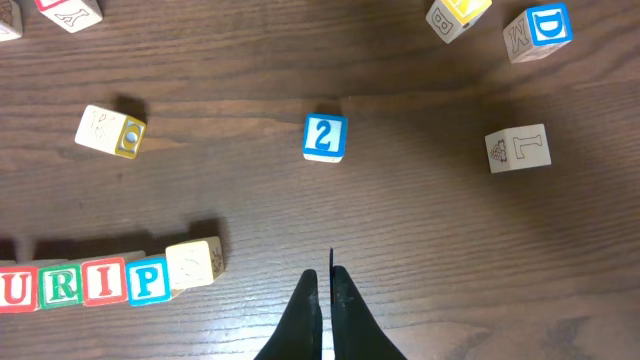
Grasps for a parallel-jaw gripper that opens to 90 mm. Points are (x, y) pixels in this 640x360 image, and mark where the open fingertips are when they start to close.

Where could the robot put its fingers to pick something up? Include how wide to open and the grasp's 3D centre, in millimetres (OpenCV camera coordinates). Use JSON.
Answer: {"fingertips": [[110, 179], [136, 95]], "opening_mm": 70, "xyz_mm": [-152, -33, 254]}

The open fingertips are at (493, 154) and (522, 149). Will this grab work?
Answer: No

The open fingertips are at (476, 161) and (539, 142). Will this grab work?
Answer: Yes

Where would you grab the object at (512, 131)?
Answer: [[501, 107], [515, 196]]

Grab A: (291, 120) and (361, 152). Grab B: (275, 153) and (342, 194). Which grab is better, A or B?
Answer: A

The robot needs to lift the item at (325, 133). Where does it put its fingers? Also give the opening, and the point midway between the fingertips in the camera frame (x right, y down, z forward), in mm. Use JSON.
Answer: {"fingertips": [[291, 137], [356, 146]], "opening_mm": 52, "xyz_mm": [6, -29, 254]}

